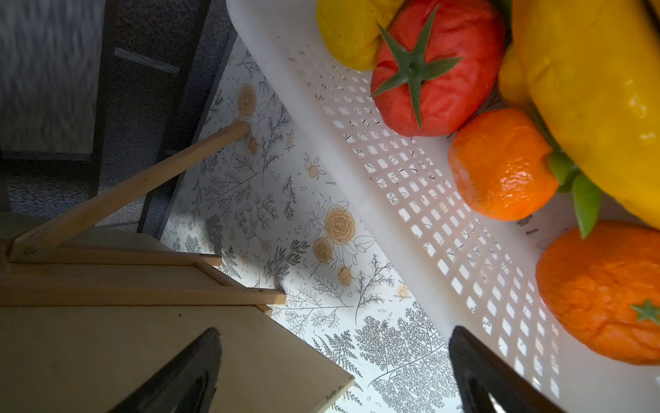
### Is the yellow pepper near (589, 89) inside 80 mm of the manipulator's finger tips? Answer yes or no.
no

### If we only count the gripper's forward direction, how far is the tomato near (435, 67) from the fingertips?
7.6 cm

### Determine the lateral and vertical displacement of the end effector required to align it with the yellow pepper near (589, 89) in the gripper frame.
right by 9.4 cm / up by 8.6 cm

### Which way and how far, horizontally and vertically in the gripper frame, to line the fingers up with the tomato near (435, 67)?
right by 5.2 cm / up by 9.5 cm

